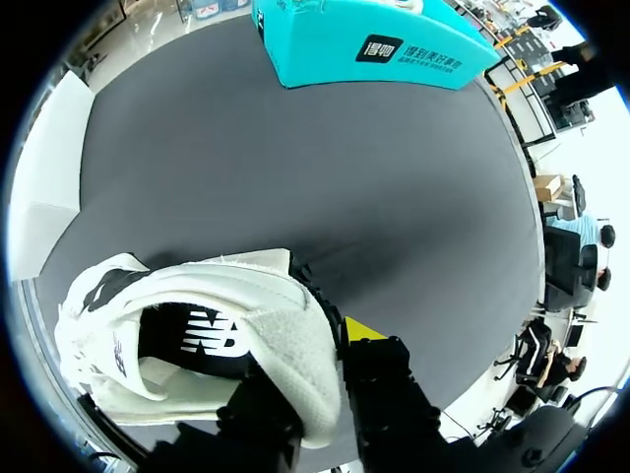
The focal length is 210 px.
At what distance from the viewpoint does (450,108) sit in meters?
0.301

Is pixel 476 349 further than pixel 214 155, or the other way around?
pixel 476 349

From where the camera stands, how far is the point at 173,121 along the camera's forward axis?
18.9 centimetres

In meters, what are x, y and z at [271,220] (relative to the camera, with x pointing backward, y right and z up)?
(-0.225, -0.066, 0.025)

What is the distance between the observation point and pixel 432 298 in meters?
0.277

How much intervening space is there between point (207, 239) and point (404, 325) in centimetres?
28.1

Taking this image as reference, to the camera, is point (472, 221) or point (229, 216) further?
point (472, 221)

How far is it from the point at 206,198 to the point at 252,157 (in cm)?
7.3

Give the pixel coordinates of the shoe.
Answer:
(227, 335)

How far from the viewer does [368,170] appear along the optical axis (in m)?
0.253

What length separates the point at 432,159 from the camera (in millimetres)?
281

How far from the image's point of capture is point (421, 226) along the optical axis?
0.893 feet

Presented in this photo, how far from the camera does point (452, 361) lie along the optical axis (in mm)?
296

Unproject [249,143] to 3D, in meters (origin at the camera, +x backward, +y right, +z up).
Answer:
(-0.218, -0.098, 0.121)

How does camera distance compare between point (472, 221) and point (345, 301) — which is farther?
point (472, 221)

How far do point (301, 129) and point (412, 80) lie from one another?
243 mm

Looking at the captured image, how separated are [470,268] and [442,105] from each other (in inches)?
12.34

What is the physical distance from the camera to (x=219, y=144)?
20.9 centimetres
